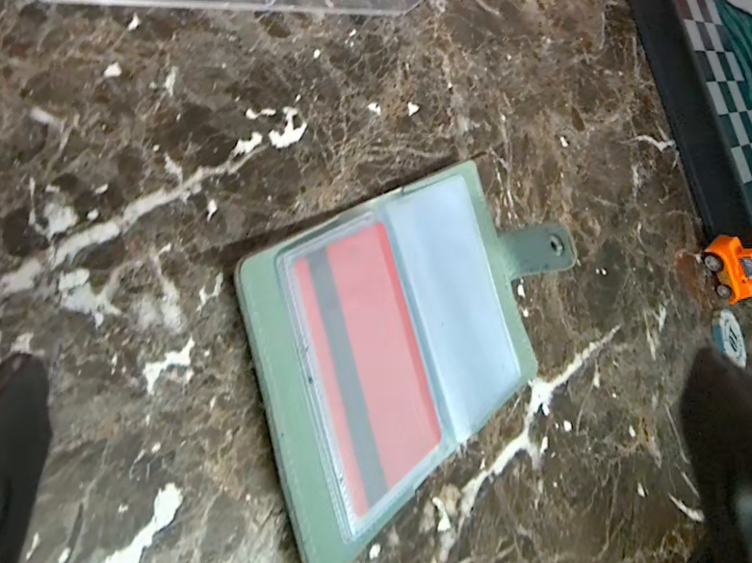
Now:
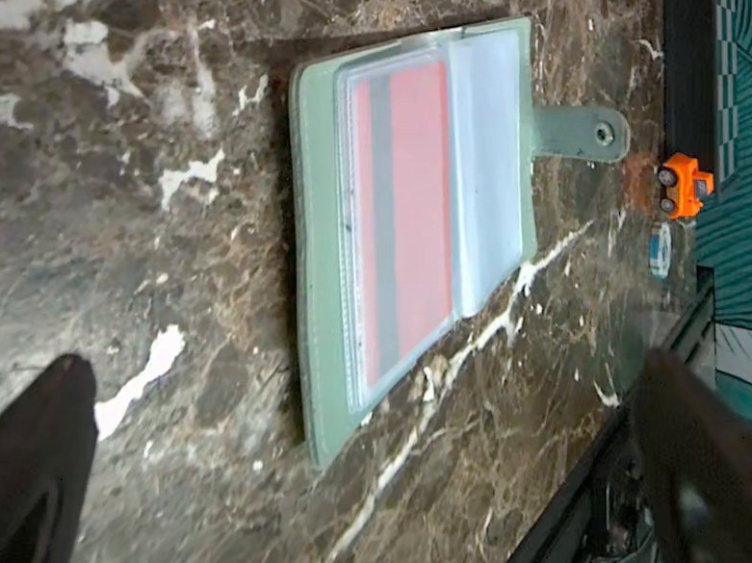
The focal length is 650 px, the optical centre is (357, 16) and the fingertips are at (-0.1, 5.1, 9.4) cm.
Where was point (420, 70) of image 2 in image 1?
[358, 235]
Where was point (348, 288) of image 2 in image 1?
[320, 431]
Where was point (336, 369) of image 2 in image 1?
[322, 504]
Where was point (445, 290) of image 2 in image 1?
[429, 420]
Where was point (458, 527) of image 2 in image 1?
out of view
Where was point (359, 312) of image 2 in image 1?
[335, 451]
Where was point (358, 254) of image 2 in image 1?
[323, 401]
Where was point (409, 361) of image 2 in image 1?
[404, 490]
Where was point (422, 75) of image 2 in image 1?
[361, 239]
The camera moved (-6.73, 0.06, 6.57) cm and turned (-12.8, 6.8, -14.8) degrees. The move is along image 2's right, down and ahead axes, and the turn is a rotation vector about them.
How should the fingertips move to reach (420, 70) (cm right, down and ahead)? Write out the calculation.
In image 1: (358, 235)
Lens distortion: small
Corrected for the turn = (358, 235) rotated by (12.8, -6.8, 14.8) degrees = (247, 69)
Parallax in x = 247 - 420 = -173 px
Pixels from centre = 247 - 357 = -110 px
Depth = (focal length * move right - pixels from centre * move ahead) / parallax = (650 * (-6.73) - (-110) * 6.57) / (-173) = (-4374.5 - (-722.7)) / (-173) = -3651.8 / (-173) = 21.1 cm
Right of the camera ~ 2.0 cm
Down from the camera ~ 1.6 cm
Offset = (right, down, depth) - fingertips = (2.0, 1.6, 21.1) - (-0.1, 5.1, 9.4) = (2.1, -3.5, 11.7) cm
Would the fingertips close on that exact spot? no
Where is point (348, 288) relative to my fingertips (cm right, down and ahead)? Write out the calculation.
In image 1: (320, 431)
Lens distortion: small
Corrected for the turn = (320, 431) rotated by (12.8, -6.8, 14.8) degrees = (171, 227)
Parallax in x = 171 - 348 = -177 px
Pixels from centre = 171 - 357 = -186 px
Depth = (focal length * move right - pixels from centre * move ahead) / parallax = (650 * (-6.73) - (-186) * 6.57) / (-177) = (-4374.5 - (-1222.02)) / (-177) = -3152.48 / (-177) = 17.8 cm
Right of the camera ~ -0.3 cm
Down from the camera ~ 7.0 cm
Offset = (right, down, depth) - fingertips = (-0.3, 7.0, 17.8) - (-0.1, 5.1, 9.4) = (-0.2, 1.9, 8.4) cm
Would the fingertips close on that exact spot? no
